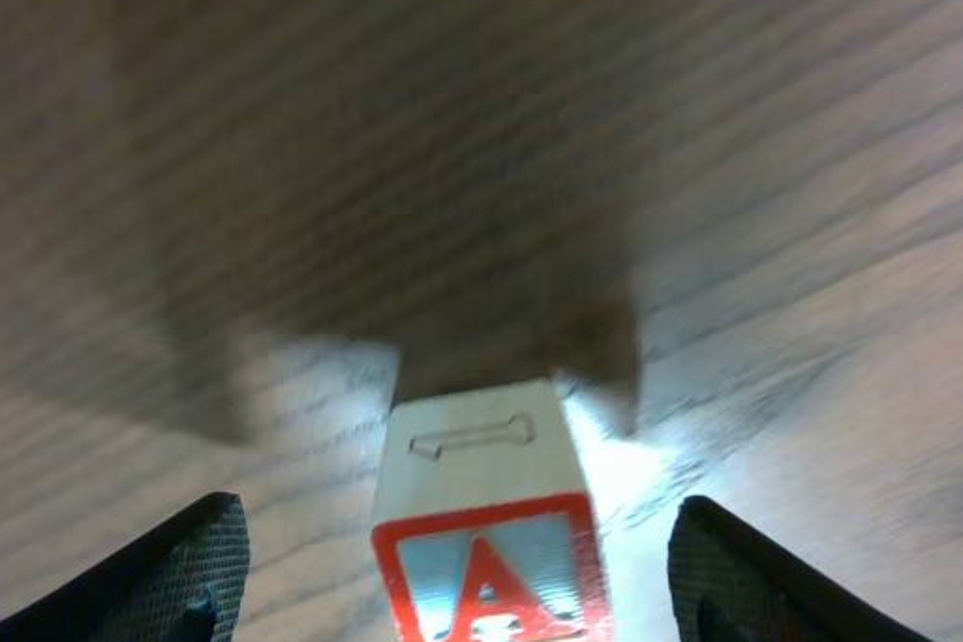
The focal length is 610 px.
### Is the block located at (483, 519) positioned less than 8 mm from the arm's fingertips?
no

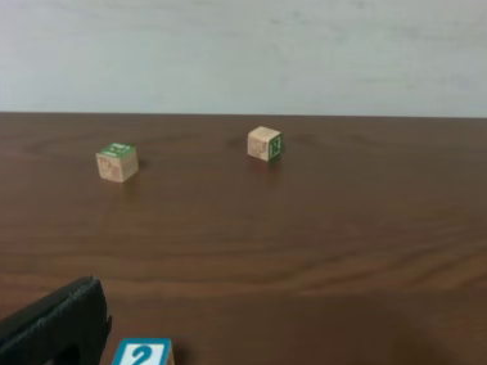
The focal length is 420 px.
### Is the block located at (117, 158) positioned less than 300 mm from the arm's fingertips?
no

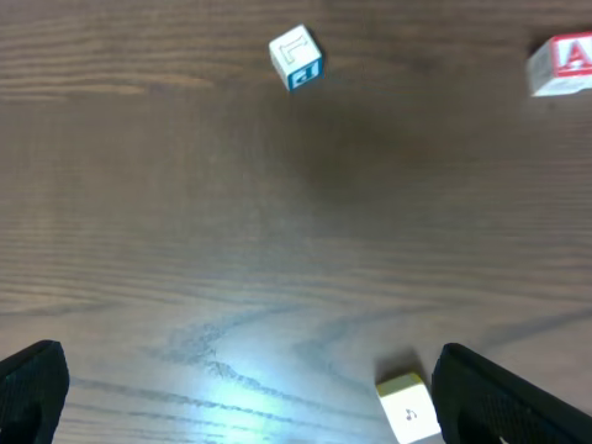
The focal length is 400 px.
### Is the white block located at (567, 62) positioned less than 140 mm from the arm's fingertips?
no

